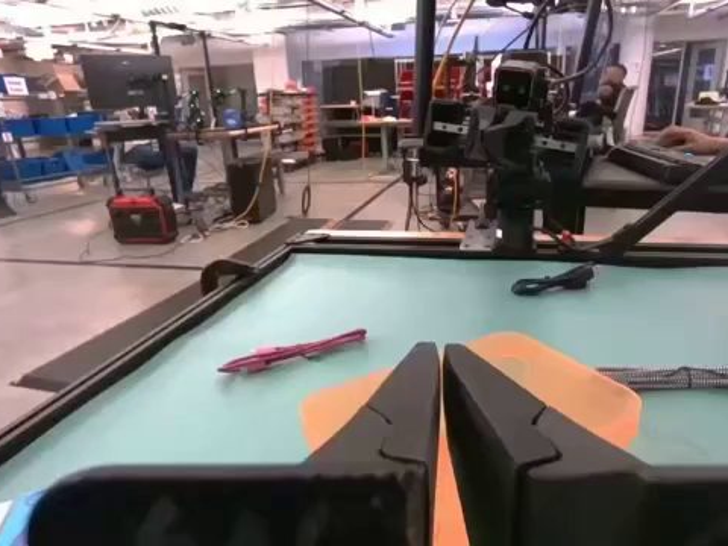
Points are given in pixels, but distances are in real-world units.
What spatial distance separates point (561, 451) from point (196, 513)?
1.72 inches

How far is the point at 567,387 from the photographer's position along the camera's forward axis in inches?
13.79

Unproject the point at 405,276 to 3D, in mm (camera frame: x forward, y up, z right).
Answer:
(816, -7, 70)

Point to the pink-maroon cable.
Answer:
(293, 352)

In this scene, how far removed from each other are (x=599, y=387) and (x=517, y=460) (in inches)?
12.39

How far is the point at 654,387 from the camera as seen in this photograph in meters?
0.465

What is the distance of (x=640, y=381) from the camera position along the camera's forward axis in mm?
471

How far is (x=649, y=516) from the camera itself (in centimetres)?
3.4

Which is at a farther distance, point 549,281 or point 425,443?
point 549,281

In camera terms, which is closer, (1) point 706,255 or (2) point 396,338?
(2) point 396,338

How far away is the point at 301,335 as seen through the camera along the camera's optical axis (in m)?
0.621

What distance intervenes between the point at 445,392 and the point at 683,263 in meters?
0.909

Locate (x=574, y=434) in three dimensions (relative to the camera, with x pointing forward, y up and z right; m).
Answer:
(0.064, -0.022, 0.028)

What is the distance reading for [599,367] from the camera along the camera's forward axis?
19.45 inches

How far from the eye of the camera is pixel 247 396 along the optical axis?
0.497 m

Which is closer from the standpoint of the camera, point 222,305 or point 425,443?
point 425,443

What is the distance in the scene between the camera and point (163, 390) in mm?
516

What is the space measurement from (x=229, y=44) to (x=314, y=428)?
575.1 centimetres
